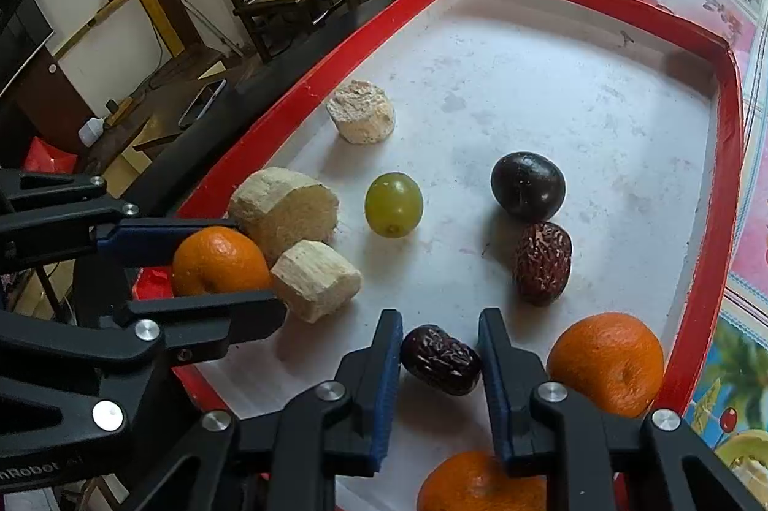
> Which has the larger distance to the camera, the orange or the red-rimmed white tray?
The red-rimmed white tray
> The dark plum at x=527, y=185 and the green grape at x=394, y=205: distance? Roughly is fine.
Approximately 50 mm
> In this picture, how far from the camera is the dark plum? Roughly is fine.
Approximately 135 mm
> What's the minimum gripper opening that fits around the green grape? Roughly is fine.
Approximately 23 mm
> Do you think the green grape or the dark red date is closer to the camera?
The dark red date
